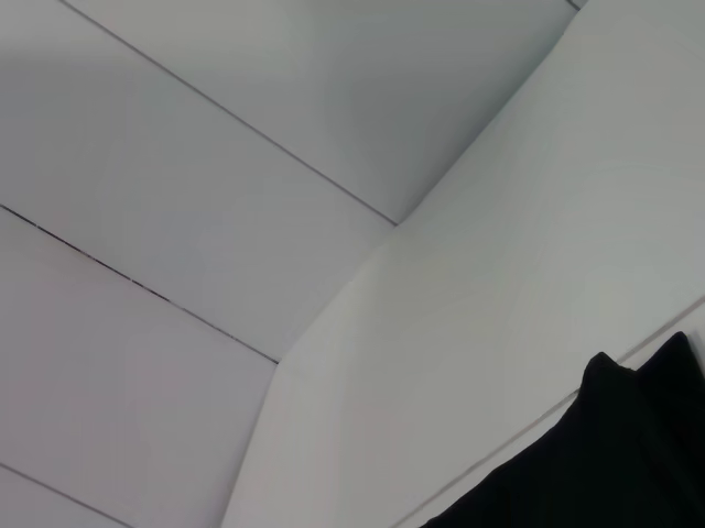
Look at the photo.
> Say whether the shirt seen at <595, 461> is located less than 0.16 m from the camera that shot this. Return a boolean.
False
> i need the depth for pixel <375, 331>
The depth is 87.3 cm.
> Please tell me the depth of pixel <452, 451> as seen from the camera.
Its depth is about 52.9 cm.
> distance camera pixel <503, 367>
Close to 53.0 cm.
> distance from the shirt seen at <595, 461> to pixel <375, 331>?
roughly 51.4 cm
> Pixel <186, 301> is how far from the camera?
About 115.7 cm from the camera.
